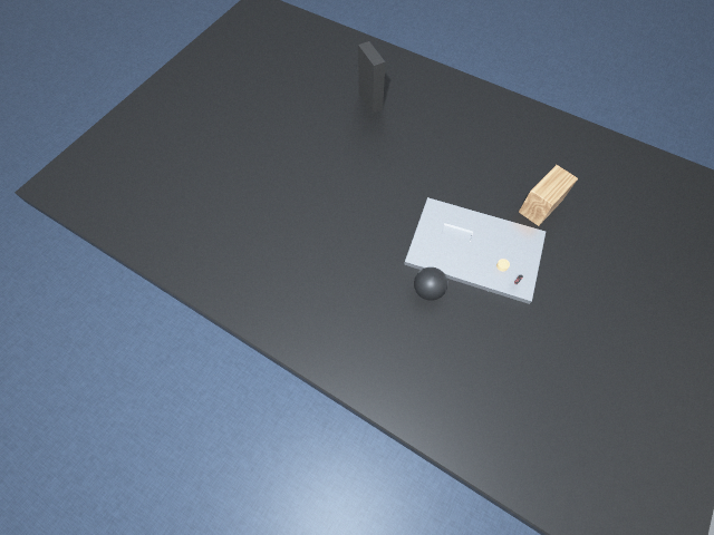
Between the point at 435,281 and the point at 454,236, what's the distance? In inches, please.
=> 4.0 in
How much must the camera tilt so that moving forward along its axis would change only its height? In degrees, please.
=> 27 deg
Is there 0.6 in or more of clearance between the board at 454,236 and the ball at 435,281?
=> No
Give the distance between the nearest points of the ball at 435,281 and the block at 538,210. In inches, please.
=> 6.4 in
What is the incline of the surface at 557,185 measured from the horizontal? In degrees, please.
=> 0 deg
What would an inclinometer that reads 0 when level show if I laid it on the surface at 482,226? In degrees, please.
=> 0 deg
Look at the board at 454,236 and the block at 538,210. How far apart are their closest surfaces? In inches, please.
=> 0.4 in
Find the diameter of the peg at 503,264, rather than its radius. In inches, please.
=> 0.6 in
